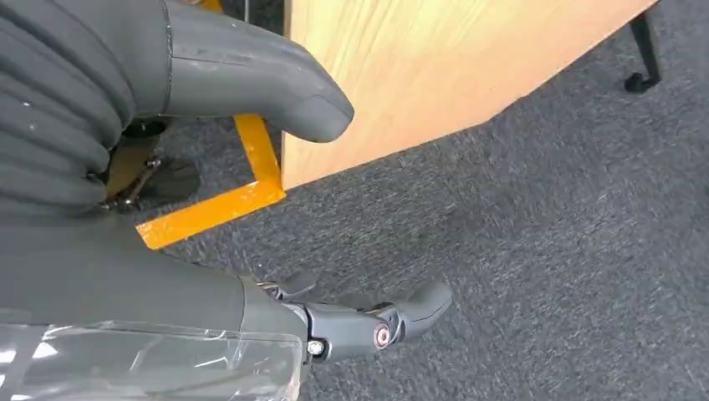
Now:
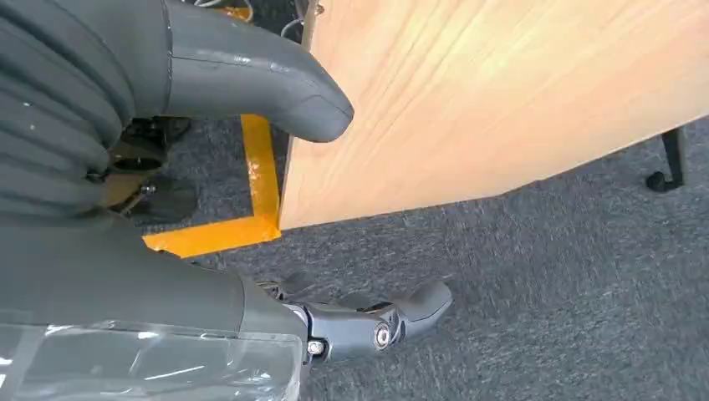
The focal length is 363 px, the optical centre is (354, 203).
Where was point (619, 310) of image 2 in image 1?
[615, 210]
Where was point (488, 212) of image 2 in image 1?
[479, 139]
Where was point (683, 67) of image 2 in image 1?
out of view
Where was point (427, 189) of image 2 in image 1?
[417, 119]
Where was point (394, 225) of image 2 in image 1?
[391, 167]
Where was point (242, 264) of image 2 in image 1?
[255, 228]
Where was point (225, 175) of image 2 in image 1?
[220, 147]
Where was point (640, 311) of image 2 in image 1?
[635, 207]
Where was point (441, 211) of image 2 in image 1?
[433, 146]
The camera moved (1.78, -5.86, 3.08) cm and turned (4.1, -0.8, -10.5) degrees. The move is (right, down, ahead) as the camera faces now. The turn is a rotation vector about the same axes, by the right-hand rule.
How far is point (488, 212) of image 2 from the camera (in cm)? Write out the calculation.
Match in image 1: (479, 139)
Lens distortion: small
Without the rotation = (479, 139) rotated by (-4.1, 0.8, 10.5) degrees = (491, 189)
Disparity in y = 189 - 212 = -23 px
Pixels from centre = 189 - 203 = -14 px
Depth = (focal length * move down - pixels from centre * move ahead) / disparity = (363 * (-5.86) - (-14) * 3.08) / (-23) = (-2127.18 - (-43.12)) / (-23) = -2084.06 / (-23) = 90.6 cm
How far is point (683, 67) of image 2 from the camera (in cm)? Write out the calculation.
Match in image 1: out of view, so can't triangulate
Estimated depth ~ 32.2 cm
